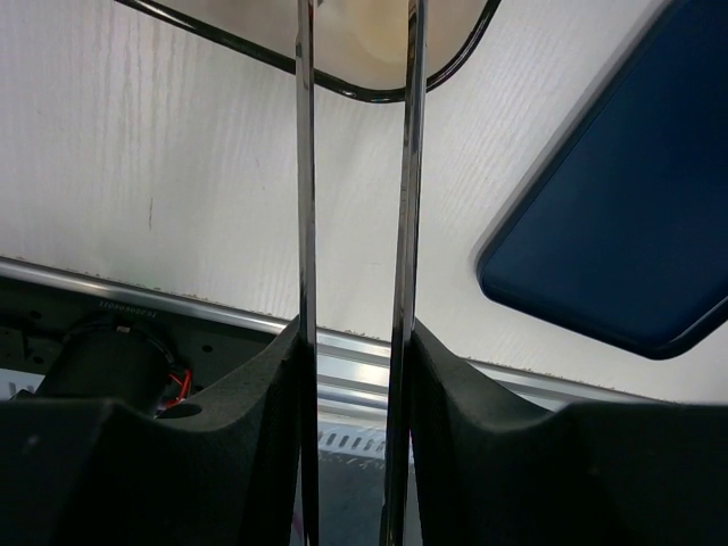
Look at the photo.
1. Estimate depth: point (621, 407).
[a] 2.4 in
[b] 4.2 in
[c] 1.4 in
[c] 1.4 in
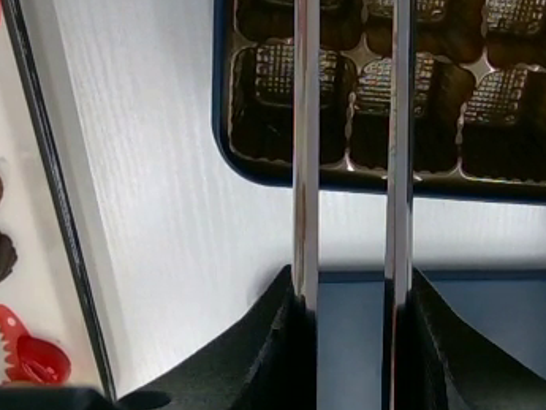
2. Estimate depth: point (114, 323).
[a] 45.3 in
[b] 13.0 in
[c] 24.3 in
[b] 13.0 in
